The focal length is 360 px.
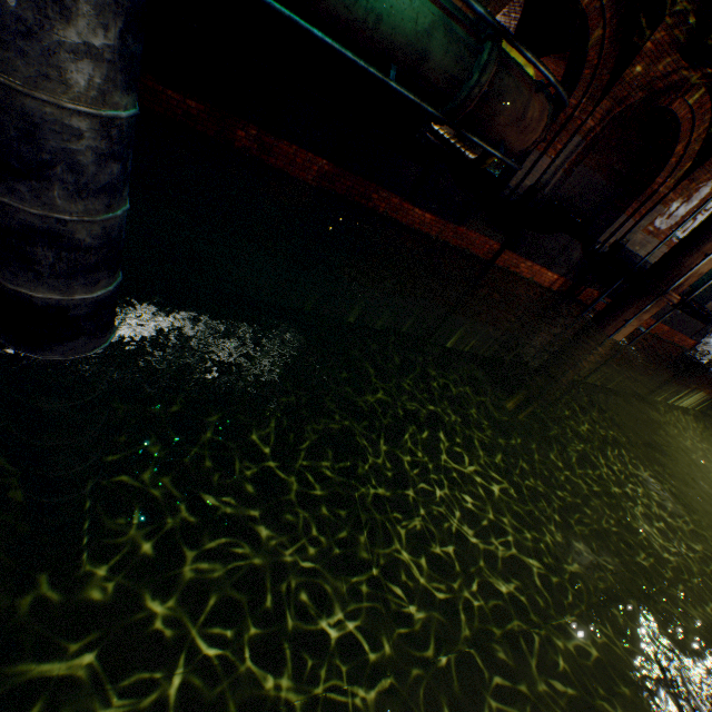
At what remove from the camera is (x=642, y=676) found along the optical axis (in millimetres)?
7148

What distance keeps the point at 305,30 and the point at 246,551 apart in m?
7.18

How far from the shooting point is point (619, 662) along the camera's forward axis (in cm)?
727

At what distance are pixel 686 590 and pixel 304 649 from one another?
38.2ft

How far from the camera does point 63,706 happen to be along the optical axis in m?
3.83

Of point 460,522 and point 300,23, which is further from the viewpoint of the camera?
point 460,522

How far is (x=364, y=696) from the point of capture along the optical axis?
16.4ft

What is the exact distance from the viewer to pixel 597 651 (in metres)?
7.28

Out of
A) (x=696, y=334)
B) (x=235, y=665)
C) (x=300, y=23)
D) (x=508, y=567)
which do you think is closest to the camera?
(x=300, y=23)

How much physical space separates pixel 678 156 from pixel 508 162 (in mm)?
9895

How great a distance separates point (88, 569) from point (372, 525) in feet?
14.9

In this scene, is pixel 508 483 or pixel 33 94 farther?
pixel 508 483

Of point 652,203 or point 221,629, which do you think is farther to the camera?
point 652,203

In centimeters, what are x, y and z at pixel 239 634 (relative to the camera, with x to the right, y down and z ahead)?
(-164, 392, 501)

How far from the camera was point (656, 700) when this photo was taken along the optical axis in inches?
268

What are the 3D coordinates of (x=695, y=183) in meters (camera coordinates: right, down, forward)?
(11.17, -5.68, 11.70)

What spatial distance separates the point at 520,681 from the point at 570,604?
273 cm

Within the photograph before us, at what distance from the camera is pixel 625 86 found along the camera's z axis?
8.89 meters

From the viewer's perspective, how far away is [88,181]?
1.66 m

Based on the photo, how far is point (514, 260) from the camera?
9.83 metres

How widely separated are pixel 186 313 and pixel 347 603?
21.5 feet

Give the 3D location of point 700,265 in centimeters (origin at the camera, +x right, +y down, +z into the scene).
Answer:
(824, -217, 852)

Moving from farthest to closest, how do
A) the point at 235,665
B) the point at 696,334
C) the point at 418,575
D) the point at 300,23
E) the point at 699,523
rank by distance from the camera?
1. the point at 696,334
2. the point at 699,523
3. the point at 418,575
4. the point at 235,665
5. the point at 300,23
